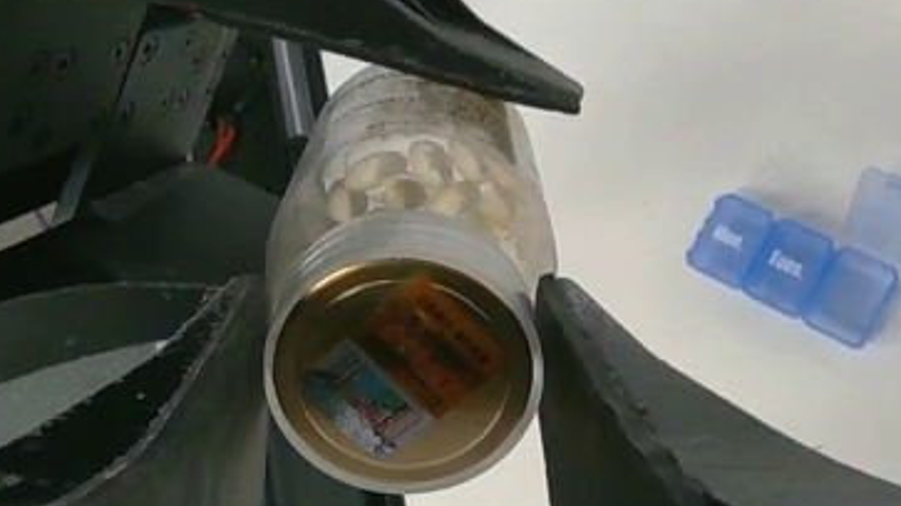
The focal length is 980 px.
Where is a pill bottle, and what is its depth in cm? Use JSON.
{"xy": [413, 231], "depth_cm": 14.0}
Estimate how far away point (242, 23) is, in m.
0.17
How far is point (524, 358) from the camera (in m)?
0.13
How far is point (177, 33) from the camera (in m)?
0.20
